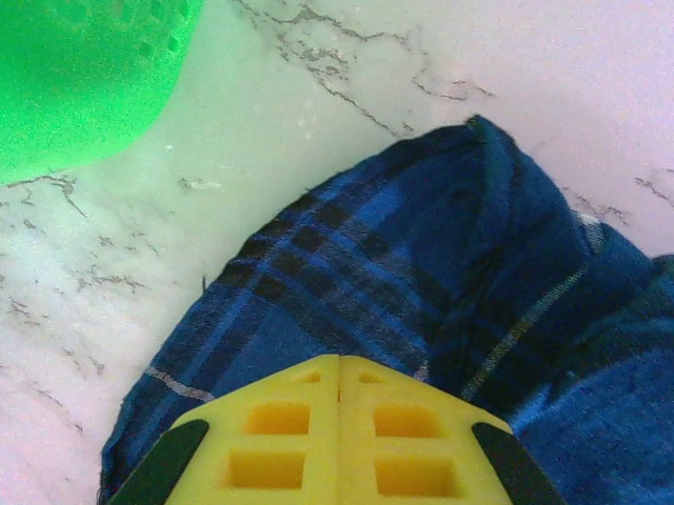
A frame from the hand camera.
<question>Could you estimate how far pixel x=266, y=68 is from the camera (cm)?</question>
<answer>around 10 cm</answer>
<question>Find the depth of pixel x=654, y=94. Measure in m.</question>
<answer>around 0.10 m</answer>
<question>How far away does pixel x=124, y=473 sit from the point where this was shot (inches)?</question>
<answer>around 5 in</answer>
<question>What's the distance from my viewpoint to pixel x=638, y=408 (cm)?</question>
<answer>around 10 cm</answer>
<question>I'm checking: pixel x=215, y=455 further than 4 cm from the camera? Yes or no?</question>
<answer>yes</answer>
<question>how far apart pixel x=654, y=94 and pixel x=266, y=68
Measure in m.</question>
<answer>around 0.09 m</answer>
